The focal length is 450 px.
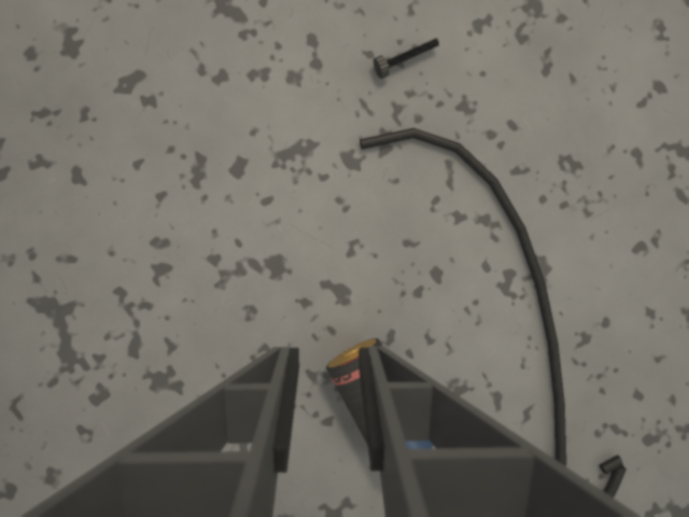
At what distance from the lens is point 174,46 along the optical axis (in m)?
0.207

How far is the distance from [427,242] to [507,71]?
3.63 inches

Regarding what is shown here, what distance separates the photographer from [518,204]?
0.218 metres

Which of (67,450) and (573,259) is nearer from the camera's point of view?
(67,450)

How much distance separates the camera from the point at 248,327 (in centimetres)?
20.5

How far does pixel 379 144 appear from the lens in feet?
0.688

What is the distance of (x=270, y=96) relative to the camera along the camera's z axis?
209mm

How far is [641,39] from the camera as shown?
22.6 centimetres

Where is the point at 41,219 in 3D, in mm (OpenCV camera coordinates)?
(-133, -17, 199)

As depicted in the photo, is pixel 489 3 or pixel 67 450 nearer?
pixel 67 450

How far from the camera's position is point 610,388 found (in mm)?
218

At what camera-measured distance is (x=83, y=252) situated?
0.200m

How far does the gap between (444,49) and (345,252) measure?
0.356 ft

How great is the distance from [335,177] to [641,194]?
0.494 ft

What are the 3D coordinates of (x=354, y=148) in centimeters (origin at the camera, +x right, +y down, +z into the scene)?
(0.5, -5.2, 21.2)

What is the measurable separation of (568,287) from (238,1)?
0.205 metres
